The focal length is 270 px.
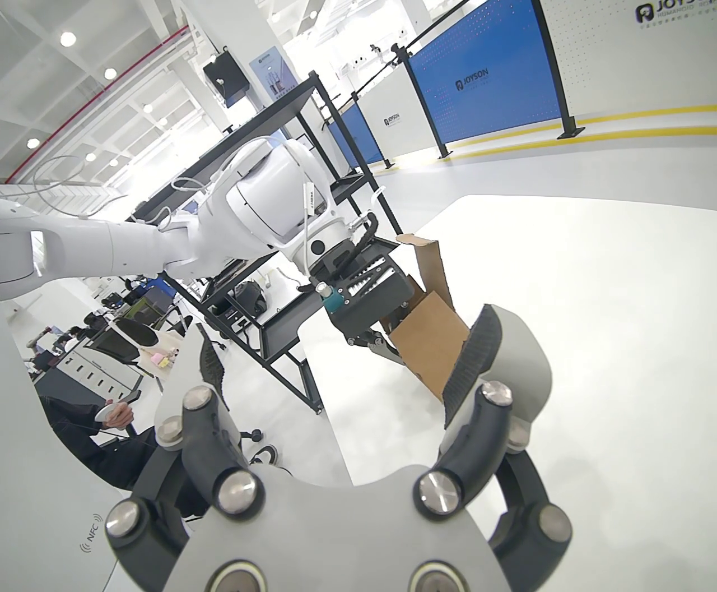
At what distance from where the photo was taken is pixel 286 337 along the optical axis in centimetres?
116.3

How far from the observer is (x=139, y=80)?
3.778 meters

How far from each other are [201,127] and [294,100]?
497.8 centimetres

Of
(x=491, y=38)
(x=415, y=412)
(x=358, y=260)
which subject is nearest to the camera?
(x=358, y=260)

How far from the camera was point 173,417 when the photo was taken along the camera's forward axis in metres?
0.080

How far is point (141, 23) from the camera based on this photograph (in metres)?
3.356

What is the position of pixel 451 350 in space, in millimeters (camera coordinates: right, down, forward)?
(116, 57, 300)

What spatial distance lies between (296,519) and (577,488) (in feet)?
0.970

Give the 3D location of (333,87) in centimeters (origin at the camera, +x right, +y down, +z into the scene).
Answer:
(-20.2, -348.3, 424.8)

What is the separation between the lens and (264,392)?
1.633 meters

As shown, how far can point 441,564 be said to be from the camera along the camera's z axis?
0.049 meters

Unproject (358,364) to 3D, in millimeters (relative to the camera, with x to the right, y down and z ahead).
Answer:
(20, 116, 491)

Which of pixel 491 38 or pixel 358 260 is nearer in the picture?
pixel 358 260

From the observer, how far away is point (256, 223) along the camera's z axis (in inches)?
12.03

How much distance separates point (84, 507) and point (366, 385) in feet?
1.164

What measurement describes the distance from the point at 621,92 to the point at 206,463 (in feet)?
8.477

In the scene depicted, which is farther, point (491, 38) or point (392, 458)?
point (491, 38)

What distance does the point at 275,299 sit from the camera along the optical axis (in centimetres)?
269.5

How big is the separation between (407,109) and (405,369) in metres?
3.176

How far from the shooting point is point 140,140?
4.309m

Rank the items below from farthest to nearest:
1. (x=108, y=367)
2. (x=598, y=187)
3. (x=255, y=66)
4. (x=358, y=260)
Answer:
1. (x=255, y=66)
2. (x=108, y=367)
3. (x=598, y=187)
4. (x=358, y=260)

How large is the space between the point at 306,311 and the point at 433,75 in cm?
243.1

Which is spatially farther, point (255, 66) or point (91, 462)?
point (255, 66)
